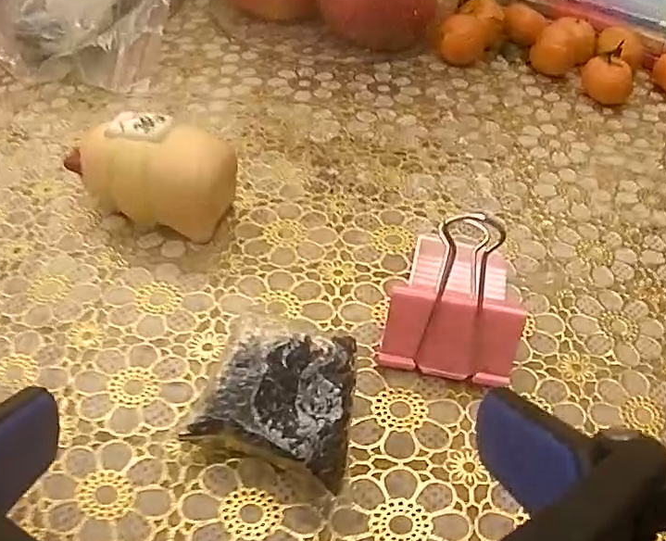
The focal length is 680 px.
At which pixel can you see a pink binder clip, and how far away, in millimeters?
(450, 307), 240 millimeters

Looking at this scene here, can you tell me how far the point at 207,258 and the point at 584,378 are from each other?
16.4 centimetres

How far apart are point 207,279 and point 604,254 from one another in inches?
7.22

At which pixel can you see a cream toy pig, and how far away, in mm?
[158, 178], 276 mm

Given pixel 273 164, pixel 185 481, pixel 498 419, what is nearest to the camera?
pixel 498 419

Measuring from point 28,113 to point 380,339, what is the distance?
25.2cm

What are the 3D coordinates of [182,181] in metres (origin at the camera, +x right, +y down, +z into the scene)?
(-0.061, -0.036, 0.276)

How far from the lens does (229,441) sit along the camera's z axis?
0.216 m

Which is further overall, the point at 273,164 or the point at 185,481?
the point at 273,164

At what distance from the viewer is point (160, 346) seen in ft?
0.843

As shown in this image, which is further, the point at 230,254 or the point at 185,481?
the point at 230,254

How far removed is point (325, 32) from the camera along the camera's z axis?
456 millimetres

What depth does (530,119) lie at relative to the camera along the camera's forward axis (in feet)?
1.289

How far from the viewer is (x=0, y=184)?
0.323m

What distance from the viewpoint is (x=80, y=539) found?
0.197 meters

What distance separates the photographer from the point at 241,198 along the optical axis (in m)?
0.324

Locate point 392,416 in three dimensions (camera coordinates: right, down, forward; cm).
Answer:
(2.1, 5.2, 24.2)

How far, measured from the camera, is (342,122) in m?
0.376

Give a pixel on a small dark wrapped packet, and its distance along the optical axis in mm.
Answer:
(280, 403), 217 mm

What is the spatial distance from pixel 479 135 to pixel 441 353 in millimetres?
172
